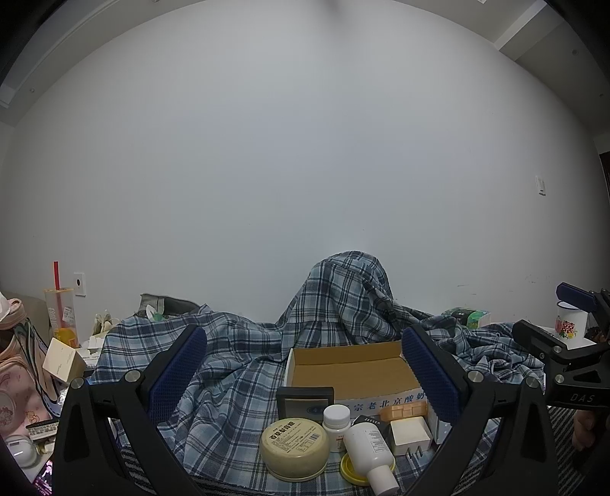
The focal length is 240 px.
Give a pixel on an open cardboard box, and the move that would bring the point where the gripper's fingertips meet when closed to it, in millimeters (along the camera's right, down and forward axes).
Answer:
(353, 371), offset (96, 188, 281)

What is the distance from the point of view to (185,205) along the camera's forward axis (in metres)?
0.620

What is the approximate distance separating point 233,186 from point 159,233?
27.5 cm

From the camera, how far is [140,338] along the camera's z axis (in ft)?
1.128

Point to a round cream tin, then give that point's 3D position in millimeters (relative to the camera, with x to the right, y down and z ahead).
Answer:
(294, 447), at (-10, 182, 170)

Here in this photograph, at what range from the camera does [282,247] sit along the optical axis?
0.635m

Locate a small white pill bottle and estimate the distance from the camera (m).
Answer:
(336,419), 0.205 m

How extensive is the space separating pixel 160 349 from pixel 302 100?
2.528 ft

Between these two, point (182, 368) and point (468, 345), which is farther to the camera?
point (468, 345)

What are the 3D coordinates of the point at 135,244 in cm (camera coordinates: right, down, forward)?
(-54.7, -4.2, 61.2)

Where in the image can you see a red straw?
(56, 275)

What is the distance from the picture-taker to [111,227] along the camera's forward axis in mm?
606

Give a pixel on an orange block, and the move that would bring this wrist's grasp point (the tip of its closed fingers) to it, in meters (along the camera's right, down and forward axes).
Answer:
(403,411), offset (0.125, 0.161, 0.101)

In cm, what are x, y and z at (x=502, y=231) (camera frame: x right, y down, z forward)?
(77.3, -10.3, 67.0)

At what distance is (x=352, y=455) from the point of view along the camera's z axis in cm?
16.6

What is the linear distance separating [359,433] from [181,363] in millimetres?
202

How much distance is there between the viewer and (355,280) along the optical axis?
1.619 ft

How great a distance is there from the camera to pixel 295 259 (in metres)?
0.637

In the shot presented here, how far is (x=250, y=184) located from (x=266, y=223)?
0.403 feet

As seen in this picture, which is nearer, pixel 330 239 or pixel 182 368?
pixel 182 368

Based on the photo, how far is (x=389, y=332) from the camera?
0.505 meters

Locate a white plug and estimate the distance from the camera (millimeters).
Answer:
[410,435], 190 millimeters

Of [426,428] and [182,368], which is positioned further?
[426,428]
